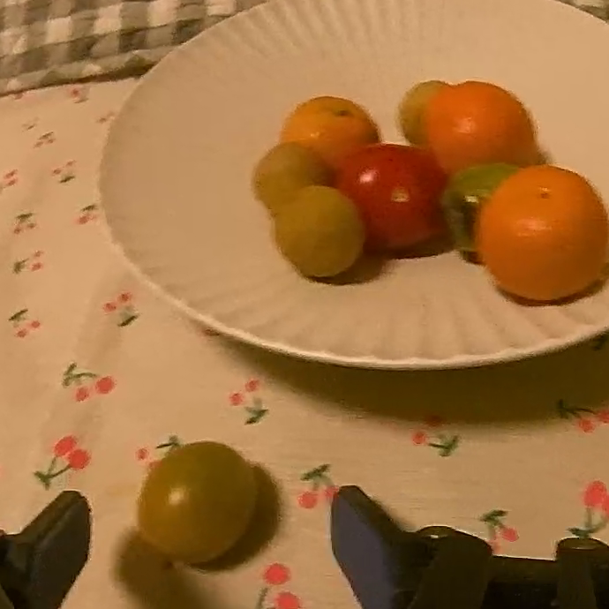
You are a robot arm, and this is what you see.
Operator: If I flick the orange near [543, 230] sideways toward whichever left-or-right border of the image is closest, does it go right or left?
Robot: right
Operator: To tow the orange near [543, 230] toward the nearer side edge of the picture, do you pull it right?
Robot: yes
